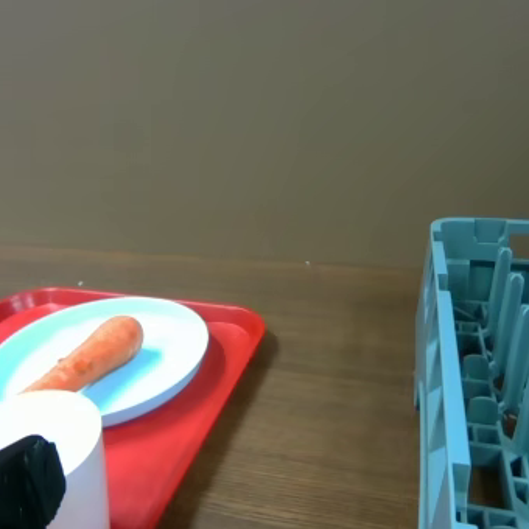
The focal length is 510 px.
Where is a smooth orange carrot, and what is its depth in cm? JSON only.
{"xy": [114, 343], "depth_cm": 41.3}
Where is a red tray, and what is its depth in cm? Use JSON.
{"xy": [151, 444], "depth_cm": 35.8}
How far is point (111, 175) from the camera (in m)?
0.654
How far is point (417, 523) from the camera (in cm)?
29.6
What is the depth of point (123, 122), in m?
0.620
